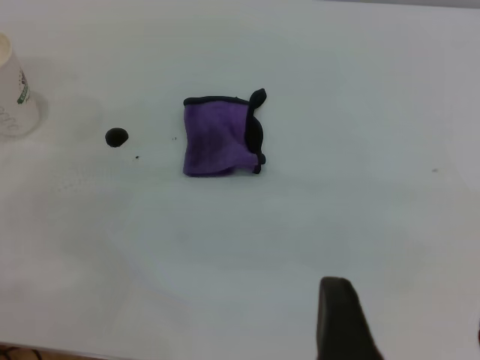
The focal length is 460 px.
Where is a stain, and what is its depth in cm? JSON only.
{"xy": [116, 137], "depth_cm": 60.2}
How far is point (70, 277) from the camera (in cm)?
50.4
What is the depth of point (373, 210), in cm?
52.4
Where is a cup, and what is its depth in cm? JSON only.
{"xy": [15, 98], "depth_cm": 56.1}
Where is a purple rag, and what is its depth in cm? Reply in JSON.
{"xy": [220, 137], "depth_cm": 57.3}
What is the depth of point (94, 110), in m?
0.63
